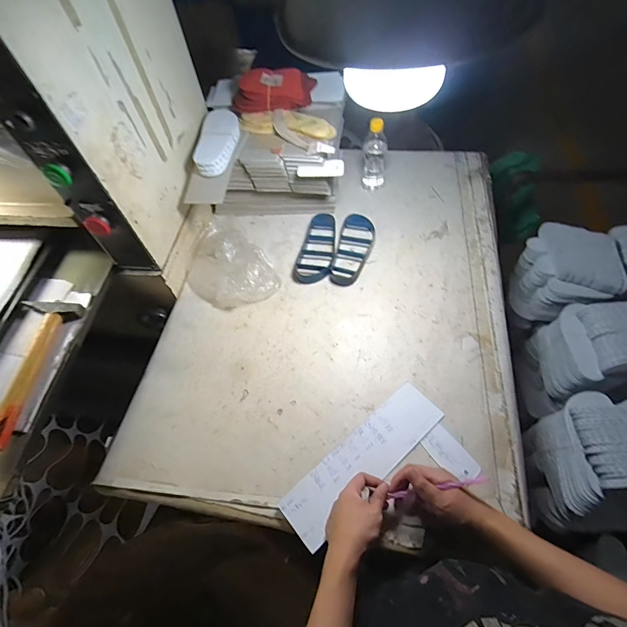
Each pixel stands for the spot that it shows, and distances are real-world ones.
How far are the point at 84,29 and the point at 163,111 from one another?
216 millimetres

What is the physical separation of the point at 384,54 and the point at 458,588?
1264mm

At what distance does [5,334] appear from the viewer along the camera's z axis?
0.674 meters

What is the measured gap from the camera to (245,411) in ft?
2.222

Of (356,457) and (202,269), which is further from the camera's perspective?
(202,269)

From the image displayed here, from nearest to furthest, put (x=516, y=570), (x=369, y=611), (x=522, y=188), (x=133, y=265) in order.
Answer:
(x=369, y=611) → (x=516, y=570) → (x=133, y=265) → (x=522, y=188)

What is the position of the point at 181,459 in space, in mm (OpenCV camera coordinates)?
(-236, 261, 634)

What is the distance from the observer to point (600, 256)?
40.08 inches

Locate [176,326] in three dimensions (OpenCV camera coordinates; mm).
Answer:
(-311, 29, 801)

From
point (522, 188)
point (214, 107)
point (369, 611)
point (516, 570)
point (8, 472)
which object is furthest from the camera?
point (522, 188)

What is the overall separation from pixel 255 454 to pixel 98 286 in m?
0.465

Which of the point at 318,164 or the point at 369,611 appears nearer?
the point at 369,611

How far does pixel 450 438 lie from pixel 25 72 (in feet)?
2.660

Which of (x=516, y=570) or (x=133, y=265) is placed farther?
(x=133, y=265)

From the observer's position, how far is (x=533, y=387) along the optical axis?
110.0 cm

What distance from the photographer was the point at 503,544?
46.8 centimetres

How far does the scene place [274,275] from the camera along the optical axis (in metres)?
0.845

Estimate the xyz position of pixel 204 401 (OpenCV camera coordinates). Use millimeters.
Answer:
(-213, 171, 693)

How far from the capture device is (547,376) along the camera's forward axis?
964mm

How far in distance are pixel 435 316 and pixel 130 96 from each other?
71.7cm

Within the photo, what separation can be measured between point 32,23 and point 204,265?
1.653 feet

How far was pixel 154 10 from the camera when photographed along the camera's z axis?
682mm

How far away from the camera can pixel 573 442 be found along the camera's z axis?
30.56 inches
